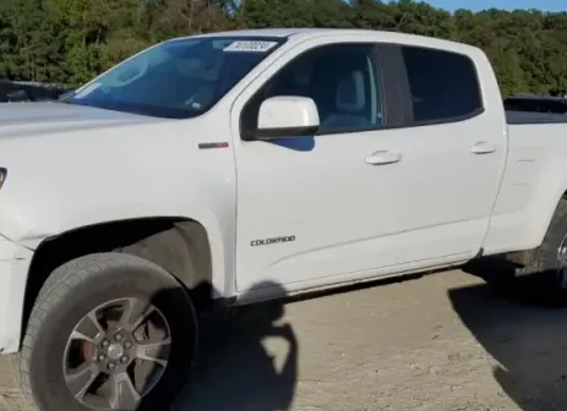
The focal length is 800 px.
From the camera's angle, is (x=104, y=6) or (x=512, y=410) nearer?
(x=512, y=410)

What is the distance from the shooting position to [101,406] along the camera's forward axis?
344 centimetres

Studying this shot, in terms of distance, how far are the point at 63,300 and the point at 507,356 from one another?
296 centimetres

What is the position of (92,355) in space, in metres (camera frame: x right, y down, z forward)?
(-0.83, 0.65, 3.41)

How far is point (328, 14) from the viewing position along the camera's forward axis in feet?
201

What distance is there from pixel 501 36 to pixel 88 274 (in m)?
66.1

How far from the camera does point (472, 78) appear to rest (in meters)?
5.29

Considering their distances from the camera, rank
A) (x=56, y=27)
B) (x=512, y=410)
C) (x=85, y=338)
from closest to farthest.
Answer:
1. (x=85, y=338)
2. (x=512, y=410)
3. (x=56, y=27)

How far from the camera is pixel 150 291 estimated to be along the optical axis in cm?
348

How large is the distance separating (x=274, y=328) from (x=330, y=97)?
1.62 metres

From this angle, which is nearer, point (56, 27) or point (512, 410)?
point (512, 410)

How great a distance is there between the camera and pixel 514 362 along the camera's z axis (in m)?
4.92

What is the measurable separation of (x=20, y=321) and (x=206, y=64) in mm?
1865

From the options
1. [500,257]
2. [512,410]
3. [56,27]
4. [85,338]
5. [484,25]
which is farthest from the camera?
[484,25]

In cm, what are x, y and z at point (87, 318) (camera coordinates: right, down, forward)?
(-83, 48, 334)

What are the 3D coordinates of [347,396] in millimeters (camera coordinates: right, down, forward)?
(334, 1009, 4212)

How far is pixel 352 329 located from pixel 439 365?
72 cm

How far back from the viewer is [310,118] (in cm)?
381

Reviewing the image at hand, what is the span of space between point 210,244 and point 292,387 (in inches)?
40.6

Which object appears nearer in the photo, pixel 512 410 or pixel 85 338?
pixel 85 338

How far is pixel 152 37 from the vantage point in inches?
2081

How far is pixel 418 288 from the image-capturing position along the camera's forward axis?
21.4 feet

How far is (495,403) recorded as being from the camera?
4.29m
